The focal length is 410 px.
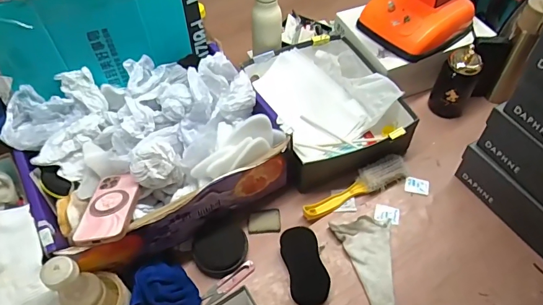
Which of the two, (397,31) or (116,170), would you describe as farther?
(397,31)

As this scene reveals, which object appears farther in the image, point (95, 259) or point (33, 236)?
point (95, 259)

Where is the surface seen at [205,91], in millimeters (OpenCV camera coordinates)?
(-108, -100, 688)

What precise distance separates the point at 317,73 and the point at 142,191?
0.438m

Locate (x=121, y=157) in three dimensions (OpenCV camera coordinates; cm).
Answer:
(-24.0, 0.8, 67.2)

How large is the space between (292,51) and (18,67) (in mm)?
515

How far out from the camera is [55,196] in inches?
25.91

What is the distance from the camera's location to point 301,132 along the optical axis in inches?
34.43

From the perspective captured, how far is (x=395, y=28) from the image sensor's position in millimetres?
843

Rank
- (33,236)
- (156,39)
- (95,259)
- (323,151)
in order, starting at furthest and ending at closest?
(323,151)
(156,39)
(95,259)
(33,236)

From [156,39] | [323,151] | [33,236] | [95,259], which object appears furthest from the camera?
[323,151]

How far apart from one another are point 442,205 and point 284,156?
1.055 ft

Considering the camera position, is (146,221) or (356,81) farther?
(356,81)

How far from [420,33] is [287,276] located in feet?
1.755

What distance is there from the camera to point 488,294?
65.9 centimetres

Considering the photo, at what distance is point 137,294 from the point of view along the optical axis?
0.635 meters

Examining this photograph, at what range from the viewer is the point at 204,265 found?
0.690 m

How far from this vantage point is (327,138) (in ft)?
2.790

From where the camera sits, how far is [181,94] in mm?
688

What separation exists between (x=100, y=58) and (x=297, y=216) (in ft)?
1.459

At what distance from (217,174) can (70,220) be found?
236mm

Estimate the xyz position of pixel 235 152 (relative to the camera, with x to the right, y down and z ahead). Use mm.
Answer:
(-56, 0, 645)

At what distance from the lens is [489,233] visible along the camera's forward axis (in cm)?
73.1
